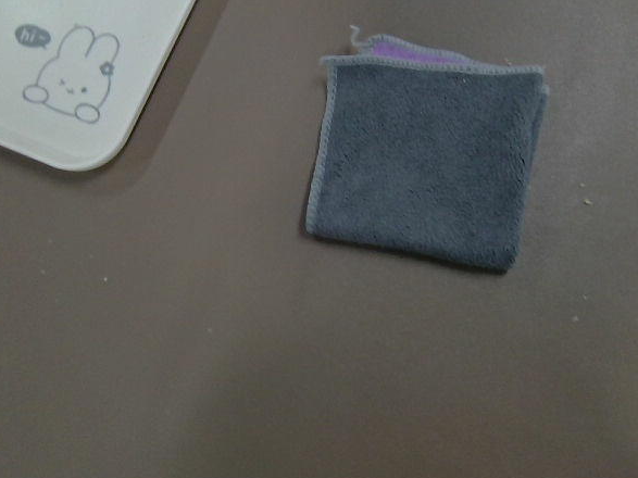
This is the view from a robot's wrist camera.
- Say whether point (x=409, y=225) is located less than 60 cm from the camera that shot this.
1. Yes 2. No
- 1
- Tell me how far into the scene point (x=617, y=20) sits, measured from the camera.
1. 30.9 cm 2. 50.3 cm
- 1
- depth from camera for point (x=276, y=475)
1. 47.4 cm 2. 79.7 cm 3. 28.2 cm 4. 16.7 cm
- 3
- Work out how far point (x=617, y=20) is from point (x=616, y=456).
1. 48.9 cm 2. 93.5 cm 3. 13.4 cm 4. 25.6 cm
- 4
- From where this photo was taken, how far away is point (x=616, y=456)?
1. 26.7 cm 2. 8.1 cm 3. 4.5 cm 4. 14.7 cm
- 1
- Is distance camera to point (x=467, y=112) smaller than 70 cm?
1. Yes 2. No
- 1
